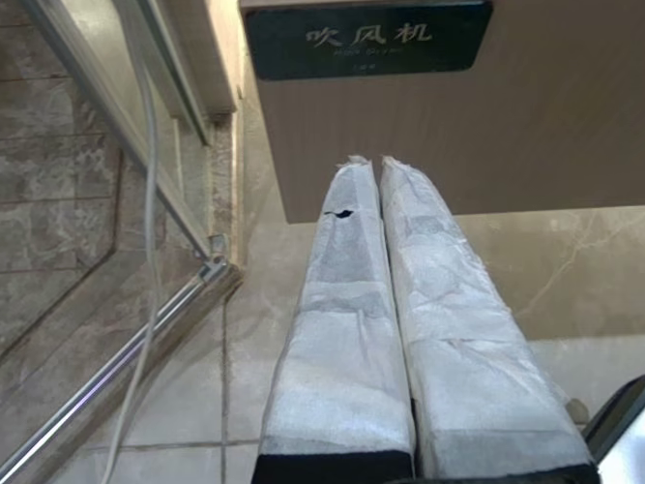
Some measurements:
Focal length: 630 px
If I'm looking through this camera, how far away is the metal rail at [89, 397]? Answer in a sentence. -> The depth at the metal rail at [89, 397] is 60.6 cm.
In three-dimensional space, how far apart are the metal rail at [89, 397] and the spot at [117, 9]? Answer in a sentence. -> Measured in 3D, the distance from the metal rail at [89, 397] to the spot at [117, 9] is 38.0 cm.
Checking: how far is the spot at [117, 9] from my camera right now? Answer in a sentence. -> From the viewpoint of this photo, the spot at [117, 9] is 39.1 cm away.
